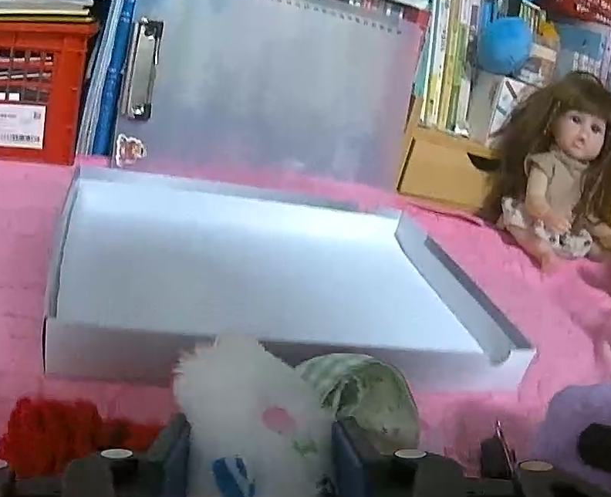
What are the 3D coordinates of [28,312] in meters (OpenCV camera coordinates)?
(-0.162, 0.036, 0.309)

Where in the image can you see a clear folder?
(270, 74)

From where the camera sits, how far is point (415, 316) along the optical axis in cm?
43.3

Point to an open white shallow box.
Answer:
(463, 298)

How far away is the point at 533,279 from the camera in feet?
1.927

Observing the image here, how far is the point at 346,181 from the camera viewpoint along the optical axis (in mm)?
662

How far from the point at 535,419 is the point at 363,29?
0.448 metres

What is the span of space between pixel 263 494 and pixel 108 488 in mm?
51

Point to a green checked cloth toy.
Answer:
(366, 394)

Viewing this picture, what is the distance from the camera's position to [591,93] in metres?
0.650

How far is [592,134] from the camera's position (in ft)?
2.127

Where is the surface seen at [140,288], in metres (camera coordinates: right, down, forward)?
(-0.107, 0.025, 0.362)

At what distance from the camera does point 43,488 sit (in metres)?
0.085

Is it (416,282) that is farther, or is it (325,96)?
(325,96)

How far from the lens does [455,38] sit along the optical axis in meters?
0.718

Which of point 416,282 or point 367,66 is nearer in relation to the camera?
point 416,282

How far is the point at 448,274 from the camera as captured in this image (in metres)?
0.467

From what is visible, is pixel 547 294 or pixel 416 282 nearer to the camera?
pixel 416 282

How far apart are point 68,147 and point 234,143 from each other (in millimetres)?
174

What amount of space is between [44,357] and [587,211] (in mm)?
667

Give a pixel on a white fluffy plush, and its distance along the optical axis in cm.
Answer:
(251, 421), 12.9 cm
